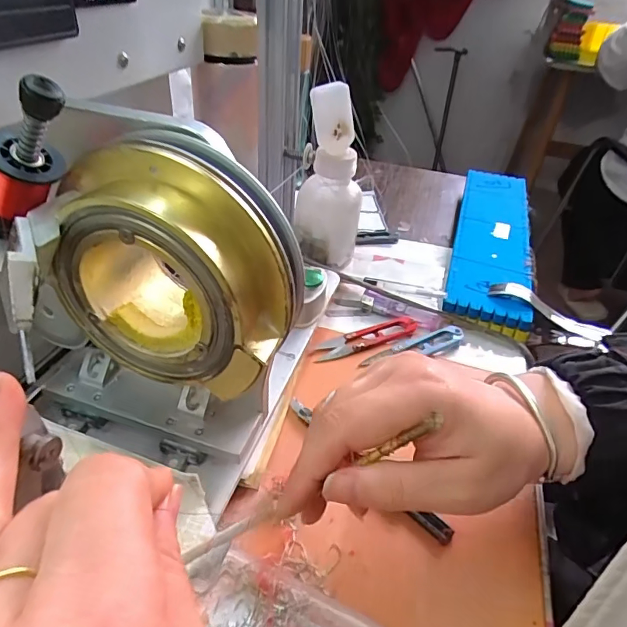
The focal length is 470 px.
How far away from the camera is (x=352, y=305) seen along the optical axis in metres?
0.458

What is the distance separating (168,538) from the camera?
0.467 feet

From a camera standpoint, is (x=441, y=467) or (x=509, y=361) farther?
(x=509, y=361)

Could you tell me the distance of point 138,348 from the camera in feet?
0.734

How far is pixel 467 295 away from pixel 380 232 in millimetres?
163

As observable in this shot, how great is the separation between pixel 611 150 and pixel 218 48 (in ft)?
3.961

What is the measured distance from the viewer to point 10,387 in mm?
142

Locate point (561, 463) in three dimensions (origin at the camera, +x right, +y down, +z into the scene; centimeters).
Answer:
(12.5, 7.5, 23.4)

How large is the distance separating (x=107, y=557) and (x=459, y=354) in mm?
354

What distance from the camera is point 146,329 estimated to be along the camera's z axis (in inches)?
8.77

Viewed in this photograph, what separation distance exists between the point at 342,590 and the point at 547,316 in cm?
30.8

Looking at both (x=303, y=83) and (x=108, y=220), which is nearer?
(x=108, y=220)

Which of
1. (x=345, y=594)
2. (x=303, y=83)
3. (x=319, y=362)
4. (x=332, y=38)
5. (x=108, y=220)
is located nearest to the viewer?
(x=108, y=220)

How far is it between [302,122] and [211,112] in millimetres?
177

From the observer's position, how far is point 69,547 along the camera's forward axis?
102 mm

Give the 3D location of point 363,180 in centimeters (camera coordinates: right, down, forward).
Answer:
(7.3, -19.5, 68.2)

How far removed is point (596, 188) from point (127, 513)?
1.513 meters

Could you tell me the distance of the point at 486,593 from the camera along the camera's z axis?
0.255 metres

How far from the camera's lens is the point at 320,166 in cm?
42.8

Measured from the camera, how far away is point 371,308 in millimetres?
447

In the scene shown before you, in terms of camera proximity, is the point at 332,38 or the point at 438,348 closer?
the point at 438,348

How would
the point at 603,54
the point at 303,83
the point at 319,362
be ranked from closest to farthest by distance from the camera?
the point at 319,362, the point at 303,83, the point at 603,54

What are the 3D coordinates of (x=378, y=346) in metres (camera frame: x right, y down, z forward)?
(0.056, 0.029, 0.403)
